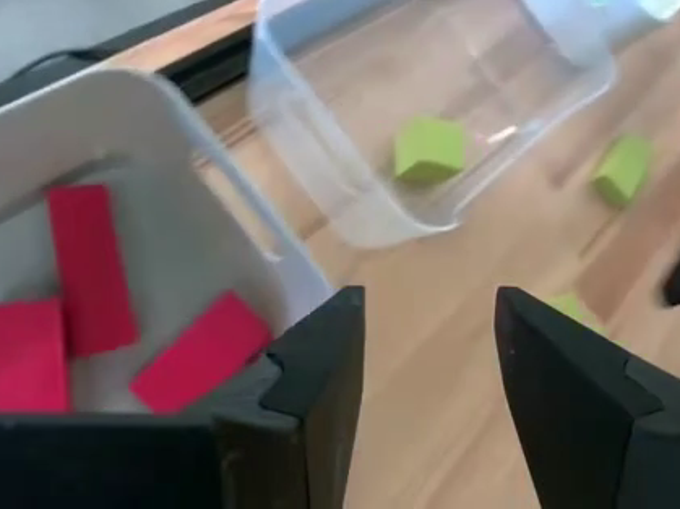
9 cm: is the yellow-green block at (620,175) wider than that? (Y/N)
N.
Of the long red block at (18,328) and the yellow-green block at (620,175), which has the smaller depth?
The long red block is closest.
